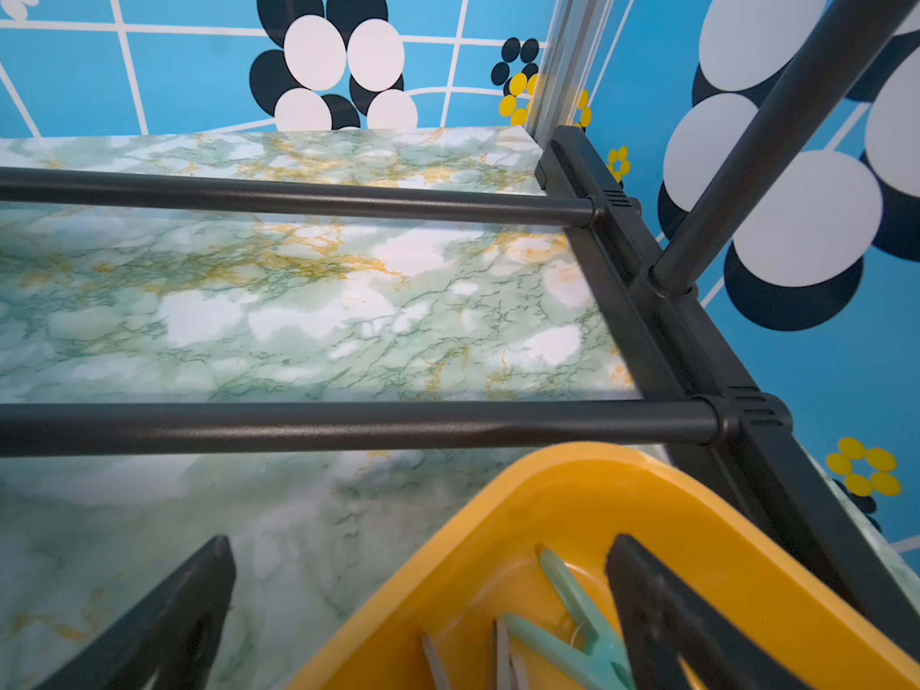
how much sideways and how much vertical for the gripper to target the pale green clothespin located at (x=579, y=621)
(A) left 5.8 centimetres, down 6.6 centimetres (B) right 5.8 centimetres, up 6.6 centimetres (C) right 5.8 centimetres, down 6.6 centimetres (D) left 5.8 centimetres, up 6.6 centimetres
C
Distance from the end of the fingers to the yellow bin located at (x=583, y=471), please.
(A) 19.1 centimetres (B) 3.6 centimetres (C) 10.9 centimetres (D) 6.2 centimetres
D
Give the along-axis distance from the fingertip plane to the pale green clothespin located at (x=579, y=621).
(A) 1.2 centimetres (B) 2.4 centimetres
B
